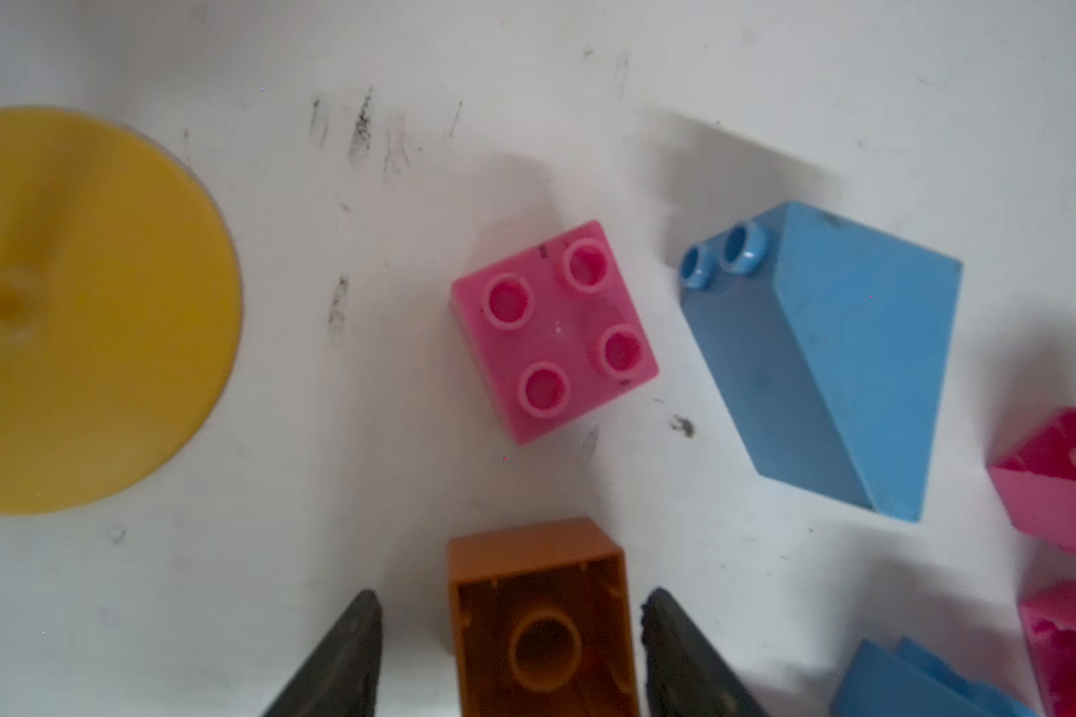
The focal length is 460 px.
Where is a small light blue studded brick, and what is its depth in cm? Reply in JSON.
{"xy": [819, 304], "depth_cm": 8.5}
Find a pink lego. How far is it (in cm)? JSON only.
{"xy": [546, 310], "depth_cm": 8.9}
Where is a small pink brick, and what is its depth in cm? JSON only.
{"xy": [1051, 477], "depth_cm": 11.1}
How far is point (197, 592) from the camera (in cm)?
9.4
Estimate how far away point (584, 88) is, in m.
0.111
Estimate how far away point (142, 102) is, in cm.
9.6
